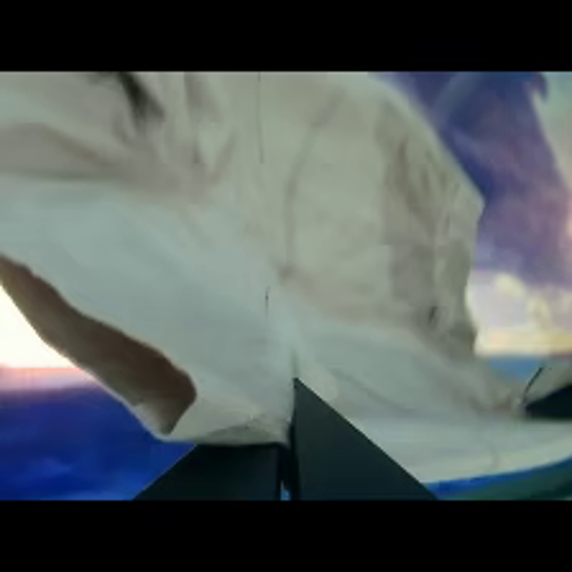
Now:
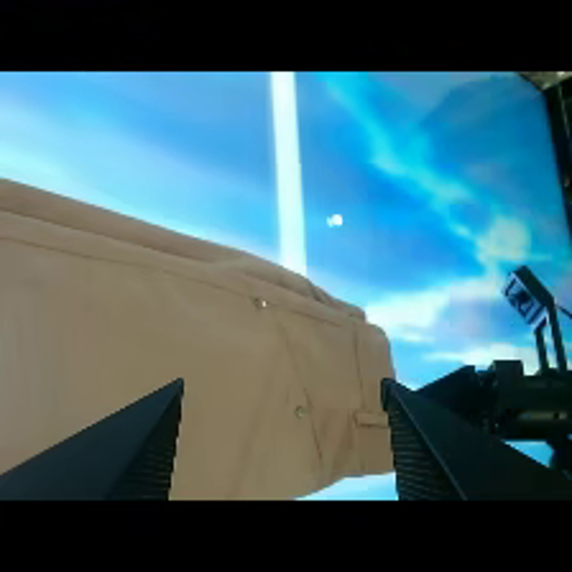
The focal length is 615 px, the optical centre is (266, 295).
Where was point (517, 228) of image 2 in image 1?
out of view
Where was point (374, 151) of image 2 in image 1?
out of view
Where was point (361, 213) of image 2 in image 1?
out of view
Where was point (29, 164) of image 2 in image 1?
out of view
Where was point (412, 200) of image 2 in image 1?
out of view
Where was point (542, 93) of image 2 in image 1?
out of view
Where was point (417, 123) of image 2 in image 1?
out of view
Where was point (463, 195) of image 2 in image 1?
out of view
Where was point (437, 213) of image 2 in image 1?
out of view
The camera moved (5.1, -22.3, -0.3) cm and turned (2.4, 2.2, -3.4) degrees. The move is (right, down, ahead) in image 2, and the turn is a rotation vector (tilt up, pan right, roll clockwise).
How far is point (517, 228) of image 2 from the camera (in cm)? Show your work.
Same point in image 1: out of view, so can't triangulate
Depth ≈ 86.6 cm
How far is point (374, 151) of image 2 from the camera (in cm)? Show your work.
Same point in image 1: out of view, so can't triangulate
Depth ≈ 69.1 cm
